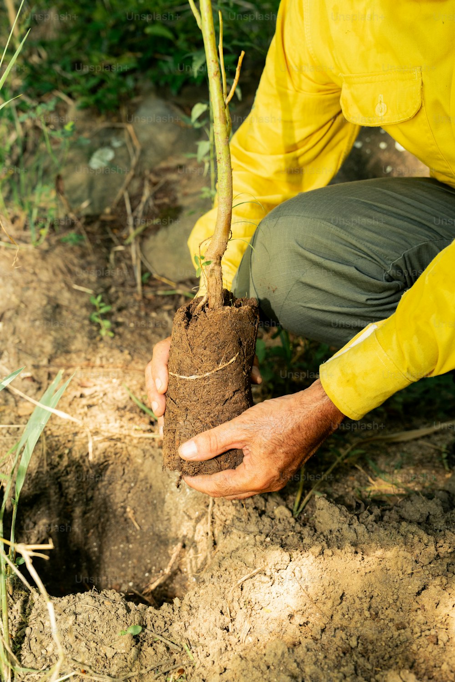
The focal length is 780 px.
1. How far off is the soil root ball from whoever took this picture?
839 millimeters.
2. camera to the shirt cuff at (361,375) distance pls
779 millimeters.
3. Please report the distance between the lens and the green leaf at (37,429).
761 millimeters.
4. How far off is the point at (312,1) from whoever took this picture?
871 millimeters.
